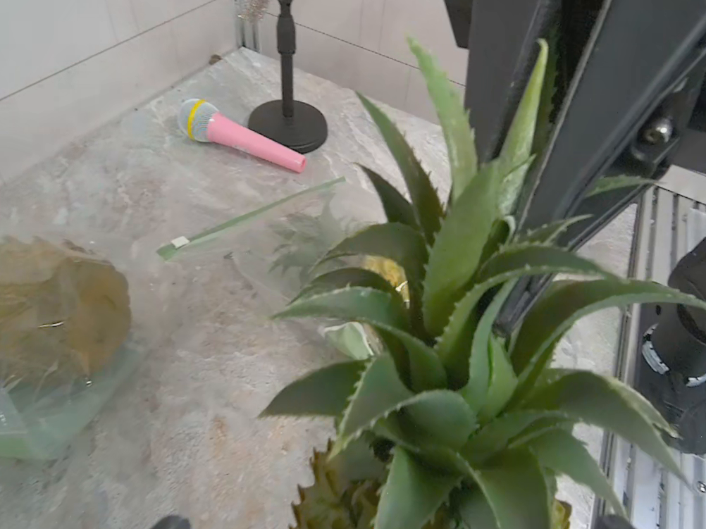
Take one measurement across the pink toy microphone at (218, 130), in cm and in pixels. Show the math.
True size ≈ 14.9 cm
Edge pixels: (180, 109), (285, 168)
Size in the image = √((285 − 180)² + (168 − 109)²) = 120 px
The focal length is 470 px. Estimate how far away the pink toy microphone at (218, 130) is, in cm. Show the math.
Distance from the camera = focal length × true size ÷ size in the image = 470 × 14.9 ÷ 120 = 58.4 cm
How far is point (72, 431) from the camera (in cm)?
36.7
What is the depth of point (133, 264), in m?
0.49
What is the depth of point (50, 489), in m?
0.35
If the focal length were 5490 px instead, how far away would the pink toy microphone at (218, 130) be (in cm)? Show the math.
Distance from the camera = focal length × true size ÷ size in the image = 5490 × 14.9 ÷ 120 = 681.7 cm
